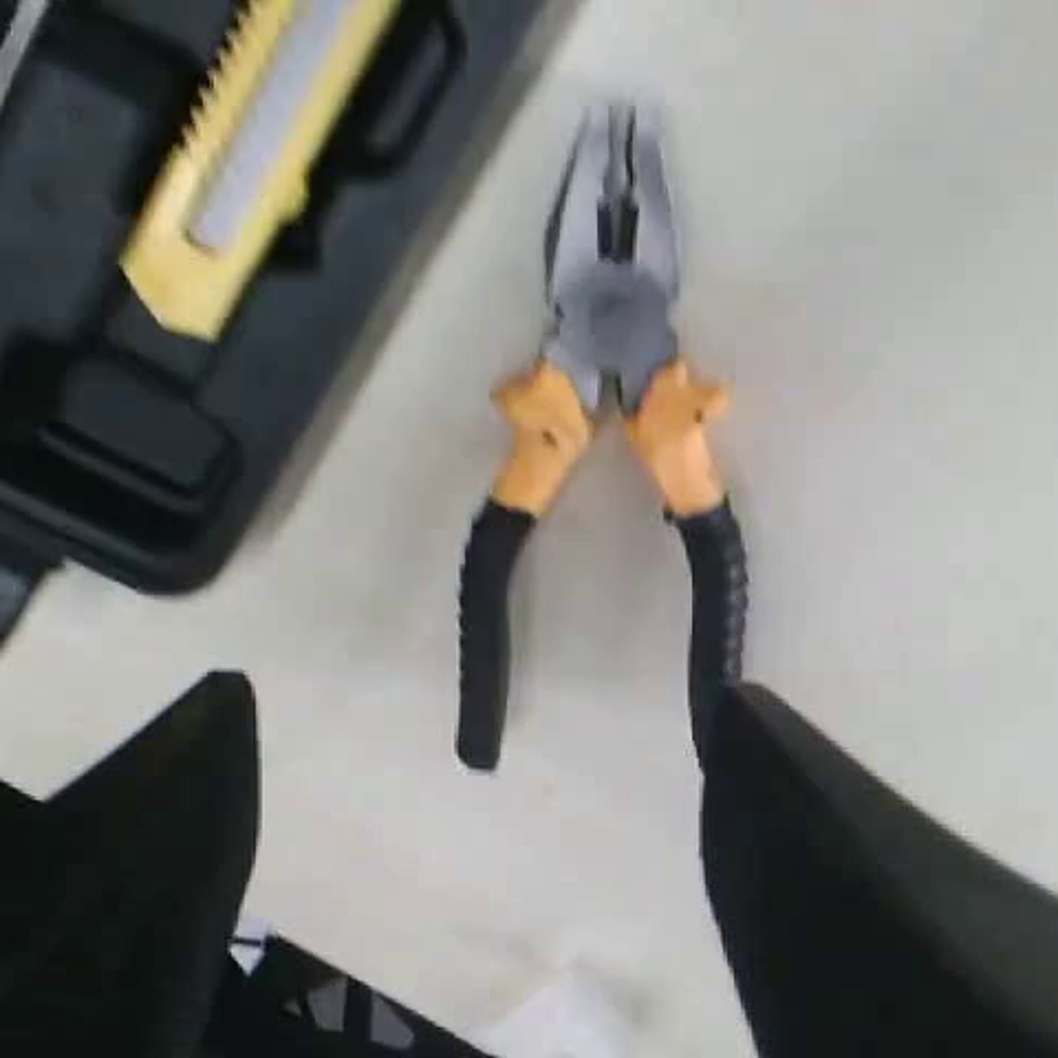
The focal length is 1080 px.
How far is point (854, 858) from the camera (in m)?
0.081
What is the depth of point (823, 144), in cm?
21.2
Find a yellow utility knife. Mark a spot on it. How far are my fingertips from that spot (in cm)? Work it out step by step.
Where the fingertips would meet: at (466, 791), depth ≈ 12.0 cm
Yellow utility knife: at (294, 56), depth ≈ 19.7 cm
Ahead = object depth − fingertip depth = 19.7 − 12.0 = 7.7 cm
Right of the fingertips ≈ -3.0 cm
Down from the fingertips ≈ -11.1 cm
Straight-line distance = √(ahead² + right² + down²) = √(7.7² + (-3.0)² + (-11.1)²) = 13.8 cm
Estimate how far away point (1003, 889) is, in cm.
7.7
